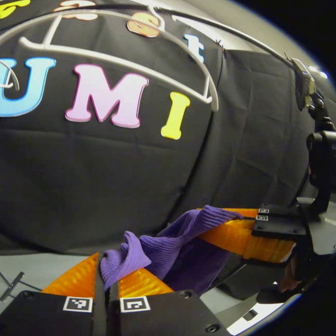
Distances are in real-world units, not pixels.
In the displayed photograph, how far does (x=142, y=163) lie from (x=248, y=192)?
2.117ft

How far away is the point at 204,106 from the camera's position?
0.940 m

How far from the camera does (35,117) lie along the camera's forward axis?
45.3 cm

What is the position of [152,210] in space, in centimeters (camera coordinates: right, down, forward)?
(-8.7, 29.9, 102.5)

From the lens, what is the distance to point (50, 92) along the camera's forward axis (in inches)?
17.82

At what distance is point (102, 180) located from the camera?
72.9cm

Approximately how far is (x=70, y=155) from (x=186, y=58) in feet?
2.807

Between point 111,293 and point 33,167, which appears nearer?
point 111,293

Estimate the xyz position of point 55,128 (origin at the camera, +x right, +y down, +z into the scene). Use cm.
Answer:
(-41.4, -18.2, 51.6)

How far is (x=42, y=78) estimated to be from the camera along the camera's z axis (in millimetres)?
407

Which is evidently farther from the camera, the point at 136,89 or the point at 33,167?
the point at 136,89

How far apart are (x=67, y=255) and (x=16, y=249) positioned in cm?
34.3

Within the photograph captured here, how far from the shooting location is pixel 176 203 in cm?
114.3

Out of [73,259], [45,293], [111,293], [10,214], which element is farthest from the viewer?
[73,259]

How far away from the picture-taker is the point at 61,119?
516 millimetres

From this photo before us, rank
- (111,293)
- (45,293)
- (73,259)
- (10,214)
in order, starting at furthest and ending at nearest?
(73,259) → (10,214) → (111,293) → (45,293)

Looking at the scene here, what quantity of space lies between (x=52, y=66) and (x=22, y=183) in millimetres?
580

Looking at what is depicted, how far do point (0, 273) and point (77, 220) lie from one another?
606mm

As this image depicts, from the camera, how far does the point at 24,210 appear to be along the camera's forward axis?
0.541 metres

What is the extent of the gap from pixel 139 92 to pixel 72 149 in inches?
16.28

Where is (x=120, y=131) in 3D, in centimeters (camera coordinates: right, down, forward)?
(-19.6, -17.9, 69.3)

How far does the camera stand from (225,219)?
0.424ft

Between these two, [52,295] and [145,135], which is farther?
[145,135]
